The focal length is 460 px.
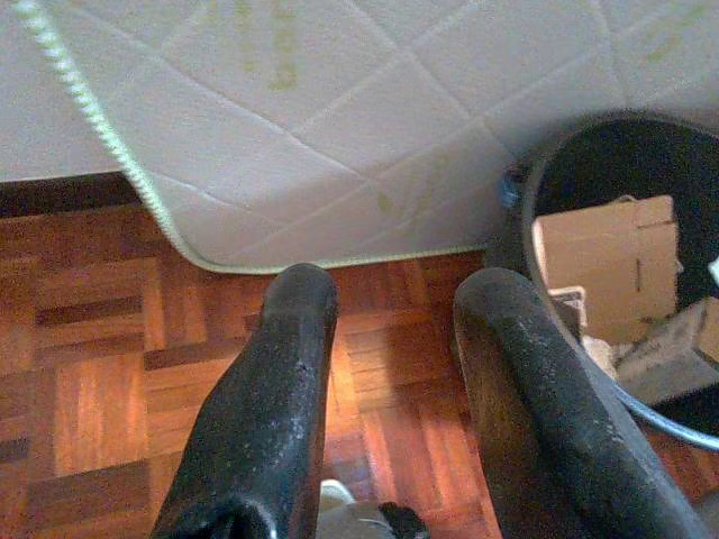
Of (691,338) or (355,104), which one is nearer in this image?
(355,104)

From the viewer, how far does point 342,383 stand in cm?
60.0

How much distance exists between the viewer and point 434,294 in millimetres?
652

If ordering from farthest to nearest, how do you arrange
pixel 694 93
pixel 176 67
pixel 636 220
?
pixel 636 220 > pixel 694 93 > pixel 176 67

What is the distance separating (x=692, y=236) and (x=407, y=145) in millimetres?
342

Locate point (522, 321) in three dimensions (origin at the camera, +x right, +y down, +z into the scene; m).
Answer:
(0.026, 0.009, 0.074)

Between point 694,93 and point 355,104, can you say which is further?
point 694,93

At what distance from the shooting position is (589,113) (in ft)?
1.340

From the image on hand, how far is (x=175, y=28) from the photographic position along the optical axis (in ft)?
0.805

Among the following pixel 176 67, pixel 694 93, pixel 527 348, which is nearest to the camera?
pixel 527 348

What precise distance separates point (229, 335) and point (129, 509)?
8.84 inches

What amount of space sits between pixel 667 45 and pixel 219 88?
0.328 meters

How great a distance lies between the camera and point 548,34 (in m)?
0.304

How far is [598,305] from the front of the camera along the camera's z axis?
1.651 ft

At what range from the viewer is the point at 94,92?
27.5 centimetres

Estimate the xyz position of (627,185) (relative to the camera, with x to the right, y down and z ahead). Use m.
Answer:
(0.285, -0.088, 0.490)

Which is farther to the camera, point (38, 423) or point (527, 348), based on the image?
point (38, 423)

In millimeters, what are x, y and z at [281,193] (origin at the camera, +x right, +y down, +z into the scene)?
(-77, -70, 431)

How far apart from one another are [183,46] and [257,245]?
296mm

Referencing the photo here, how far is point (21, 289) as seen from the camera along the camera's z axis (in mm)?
592

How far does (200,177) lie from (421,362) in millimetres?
381

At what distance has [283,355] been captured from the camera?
0.067 meters

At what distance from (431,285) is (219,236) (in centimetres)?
30.6
